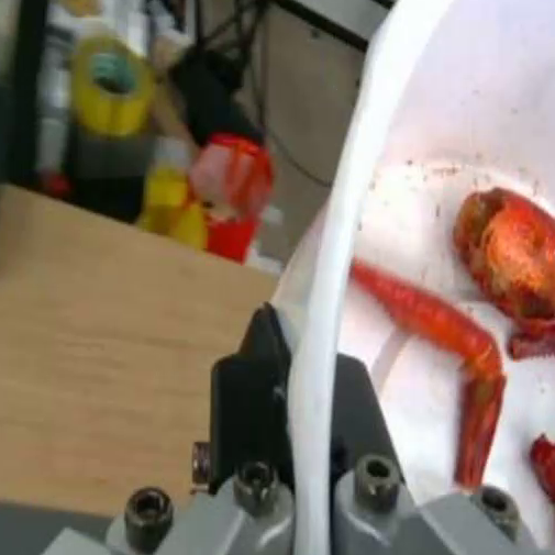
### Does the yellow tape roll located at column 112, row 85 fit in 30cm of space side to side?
yep

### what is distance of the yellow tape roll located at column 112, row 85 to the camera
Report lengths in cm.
around 85.0cm

